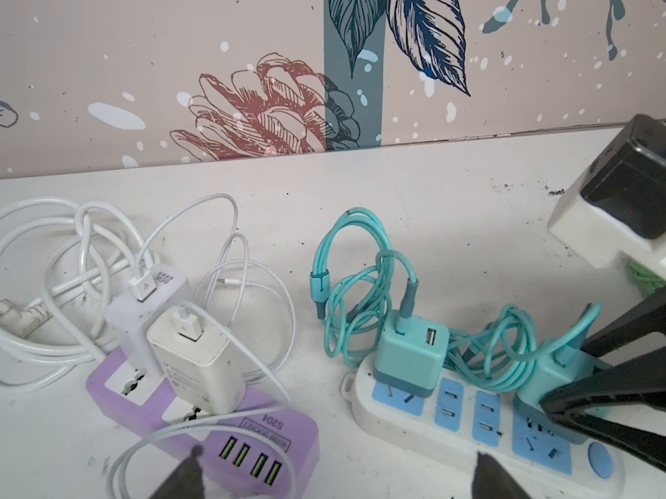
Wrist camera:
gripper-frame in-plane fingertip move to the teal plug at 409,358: Right 4.5 cm, then down 6.5 cm
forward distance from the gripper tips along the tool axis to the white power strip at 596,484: 7.7 cm
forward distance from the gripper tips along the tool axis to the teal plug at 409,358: 11.4 cm
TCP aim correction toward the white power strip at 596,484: Right 15.2 cm, then down 12.1 cm
